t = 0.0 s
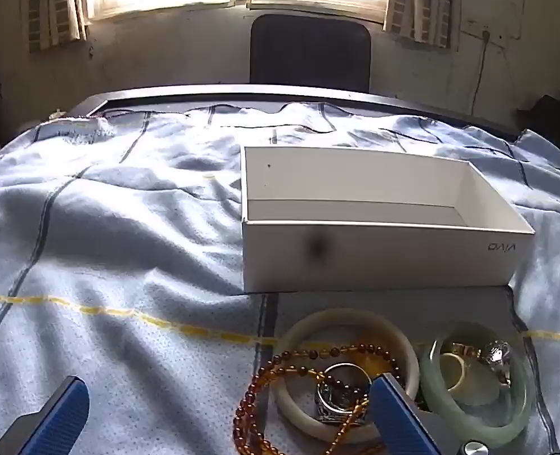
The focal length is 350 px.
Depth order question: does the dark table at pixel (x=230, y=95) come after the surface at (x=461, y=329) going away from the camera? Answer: yep
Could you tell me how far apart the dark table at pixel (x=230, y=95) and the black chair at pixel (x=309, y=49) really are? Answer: 74.6 centimeters
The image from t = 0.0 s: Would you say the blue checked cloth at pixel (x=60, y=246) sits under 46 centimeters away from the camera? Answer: yep
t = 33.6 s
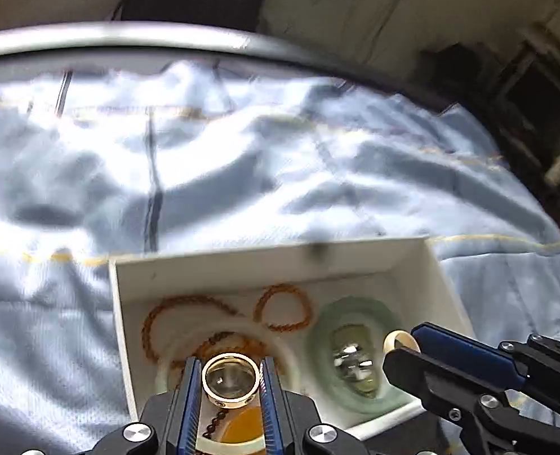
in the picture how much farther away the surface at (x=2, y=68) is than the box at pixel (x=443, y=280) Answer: 6.9 centimeters
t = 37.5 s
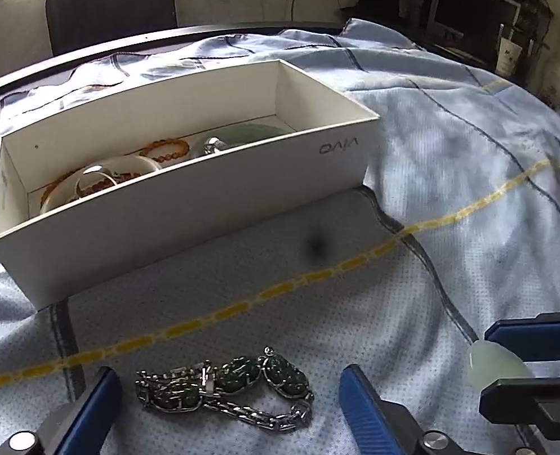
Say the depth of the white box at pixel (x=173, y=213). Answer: 13.4 centimeters
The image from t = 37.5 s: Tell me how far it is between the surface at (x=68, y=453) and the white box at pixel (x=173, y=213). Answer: 9.7 centimeters
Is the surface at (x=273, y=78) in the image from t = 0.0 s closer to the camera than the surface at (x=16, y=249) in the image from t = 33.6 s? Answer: nope
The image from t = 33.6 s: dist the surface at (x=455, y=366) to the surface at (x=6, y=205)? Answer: 27.0 centimeters
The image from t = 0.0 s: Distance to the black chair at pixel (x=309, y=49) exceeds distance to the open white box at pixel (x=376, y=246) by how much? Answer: 94.5 centimeters
